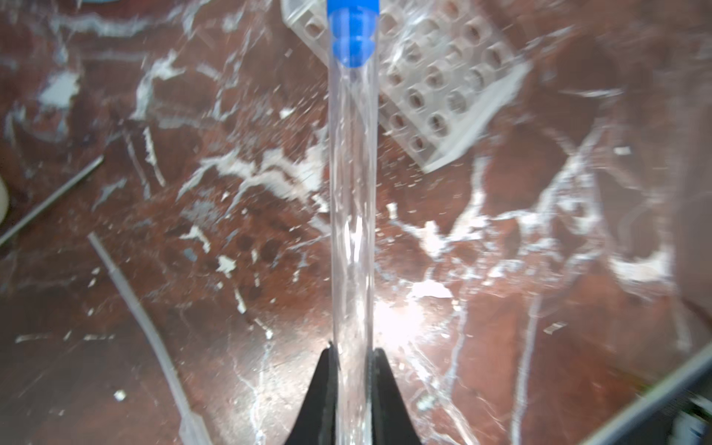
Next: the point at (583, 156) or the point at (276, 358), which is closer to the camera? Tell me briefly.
I'd say the point at (276, 358).
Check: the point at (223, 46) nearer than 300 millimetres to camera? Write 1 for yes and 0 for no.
1
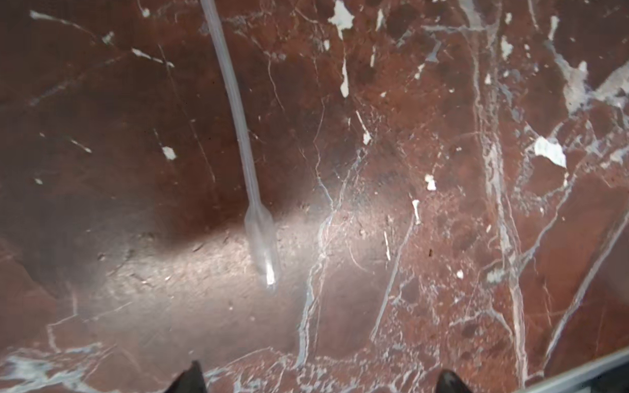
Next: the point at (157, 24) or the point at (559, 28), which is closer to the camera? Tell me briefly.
I'd say the point at (157, 24).
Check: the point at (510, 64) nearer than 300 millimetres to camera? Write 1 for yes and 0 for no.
1
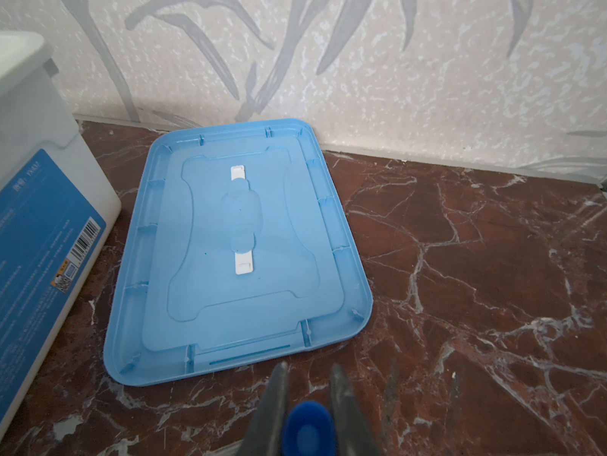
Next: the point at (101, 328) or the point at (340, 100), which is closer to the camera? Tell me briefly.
I'd say the point at (101, 328).
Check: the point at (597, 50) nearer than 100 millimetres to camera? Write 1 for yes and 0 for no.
0
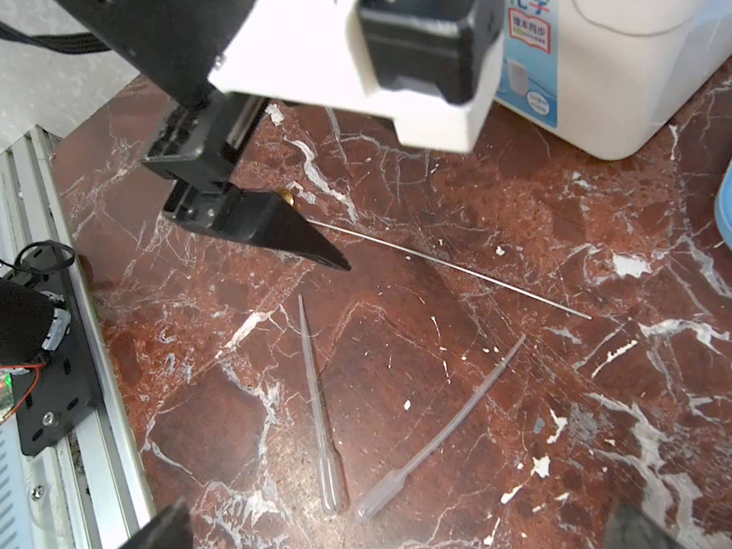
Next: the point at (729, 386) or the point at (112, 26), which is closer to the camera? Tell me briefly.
I'd say the point at (112, 26).
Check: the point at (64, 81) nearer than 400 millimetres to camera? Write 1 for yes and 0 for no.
0
